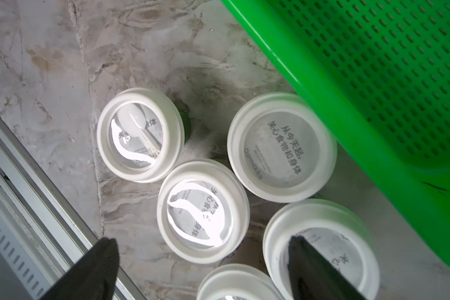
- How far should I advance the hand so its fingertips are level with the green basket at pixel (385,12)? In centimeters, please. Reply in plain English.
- It's 14.7 centimetres.
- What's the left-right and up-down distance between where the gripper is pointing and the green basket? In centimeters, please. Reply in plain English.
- 15.3 centimetres to the right and 7.8 centimetres up should do it.
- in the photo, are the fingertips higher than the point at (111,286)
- Yes.
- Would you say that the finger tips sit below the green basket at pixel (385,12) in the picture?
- Yes.
